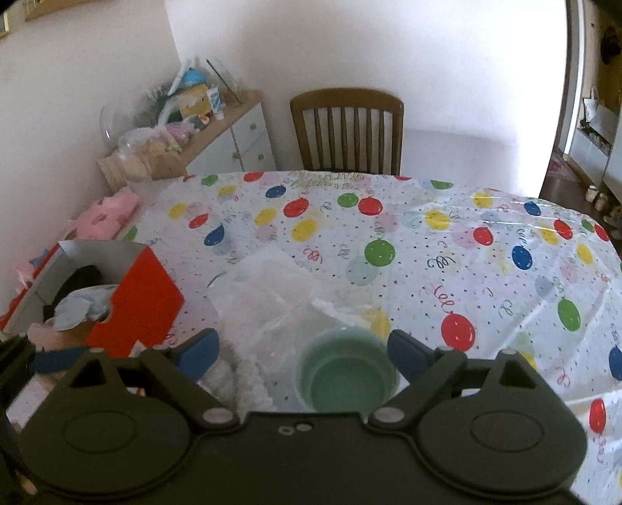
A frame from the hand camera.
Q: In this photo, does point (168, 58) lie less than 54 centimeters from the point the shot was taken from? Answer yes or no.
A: No.
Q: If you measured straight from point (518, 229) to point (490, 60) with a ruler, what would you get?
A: 83 centimeters.
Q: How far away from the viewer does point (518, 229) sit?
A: 38 centimeters.
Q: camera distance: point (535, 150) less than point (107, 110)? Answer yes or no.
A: No.
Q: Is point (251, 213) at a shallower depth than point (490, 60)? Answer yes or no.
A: Yes.
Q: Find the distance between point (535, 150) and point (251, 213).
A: 122 centimeters.
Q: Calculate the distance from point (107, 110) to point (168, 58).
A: 50 centimeters.
